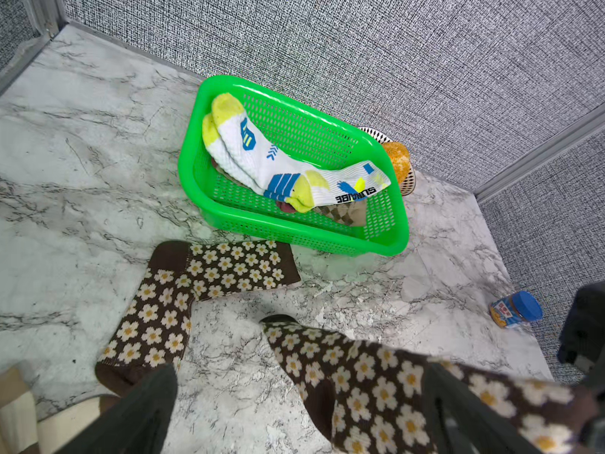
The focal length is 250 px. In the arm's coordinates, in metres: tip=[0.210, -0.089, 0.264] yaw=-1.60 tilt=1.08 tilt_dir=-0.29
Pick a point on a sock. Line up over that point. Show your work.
Sock: at (292, 182)
Spot straight below the gripper: (198, 391)
Error right in the image ≈ 0.088 m
Error up in the image ≈ 0.279 m
Image right, in the arm's axes = (cos(yaw), sin(yaw)) = (cos(-1.60), sin(-1.60)) = (-0.029, -1.000)
Image up, in the arm's axes = (-sin(yaw), cos(yaw)) = (1.000, -0.029)
Move = error right * image right + error up * image up = 0.088 * (-0.029, -1.000) + 0.279 * (1.000, -0.029) = (0.276, -0.096) m
New position = tip + move = (0.210, -0.089) + (0.276, -0.096) = (0.486, -0.185) m
Distance to move = sqrt(0.276^2 + (-0.096)^2) = 0.292 m
Lined up to begin with (within 0.02 m)? 0.292 >= 0.02, so no
